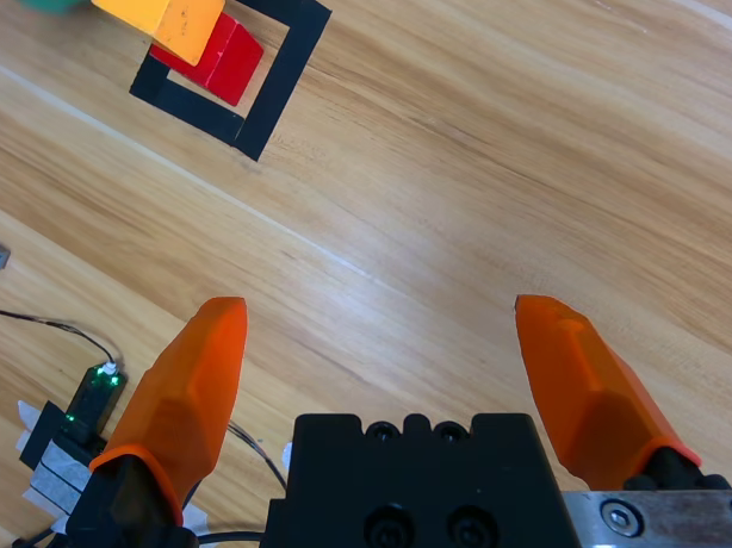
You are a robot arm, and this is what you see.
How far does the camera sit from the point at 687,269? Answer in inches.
The depth is 11 in.
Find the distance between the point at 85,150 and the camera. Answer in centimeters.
I'd estimate 32 cm.
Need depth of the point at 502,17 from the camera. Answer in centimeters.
Approximately 27 cm.
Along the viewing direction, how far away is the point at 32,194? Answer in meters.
It's about 0.33 m away.
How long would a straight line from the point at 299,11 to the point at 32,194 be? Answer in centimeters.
About 23 cm apart.
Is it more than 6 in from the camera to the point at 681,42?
Yes.
